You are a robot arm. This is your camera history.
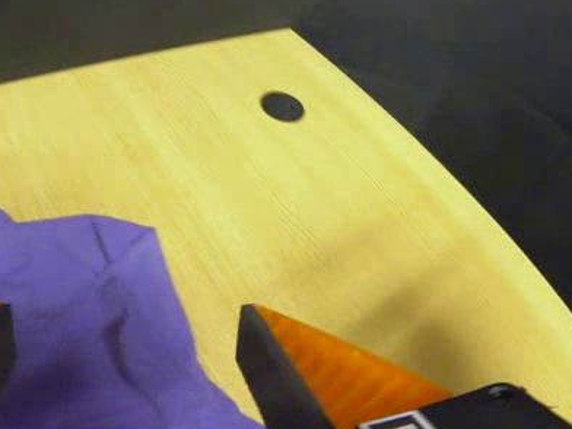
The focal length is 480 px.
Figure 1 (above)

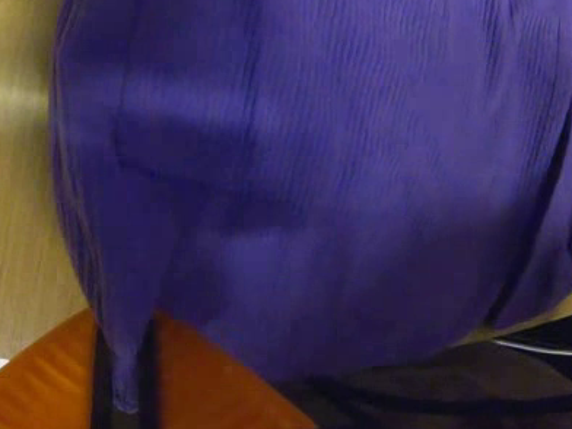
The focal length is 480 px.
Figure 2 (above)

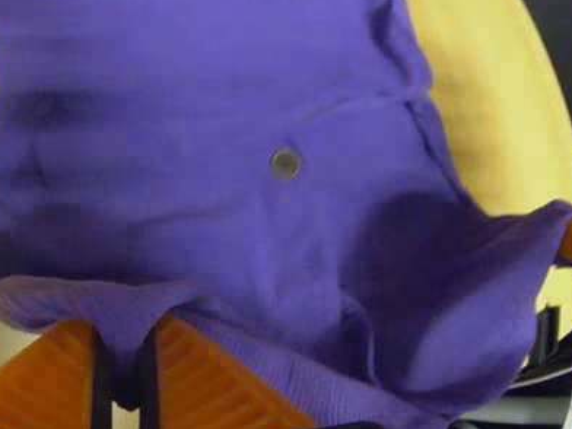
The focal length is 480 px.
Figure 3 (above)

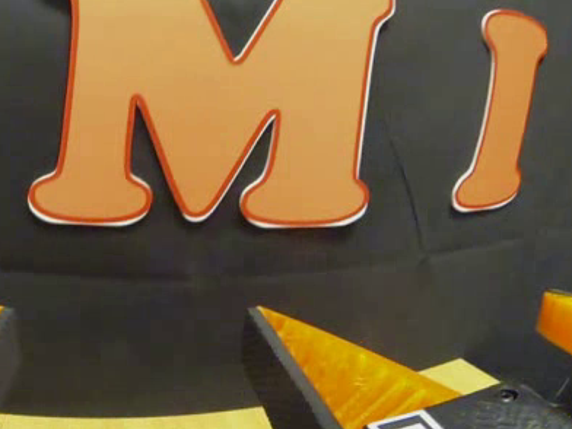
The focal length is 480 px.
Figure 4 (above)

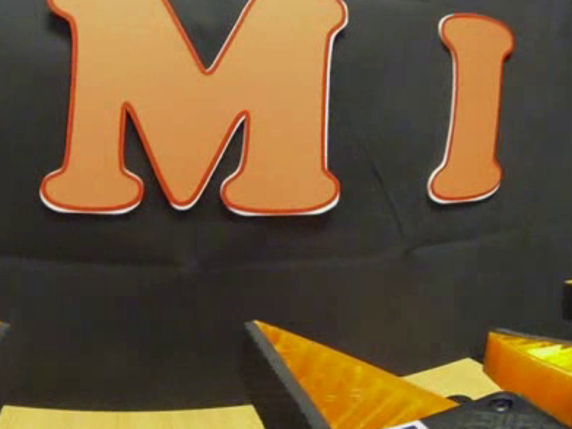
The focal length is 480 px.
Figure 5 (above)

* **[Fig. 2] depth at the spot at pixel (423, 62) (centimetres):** 17
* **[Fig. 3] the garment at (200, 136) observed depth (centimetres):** 32
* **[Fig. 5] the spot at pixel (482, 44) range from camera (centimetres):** 64
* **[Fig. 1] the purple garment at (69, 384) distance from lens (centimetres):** 30
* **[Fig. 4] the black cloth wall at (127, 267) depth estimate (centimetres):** 47
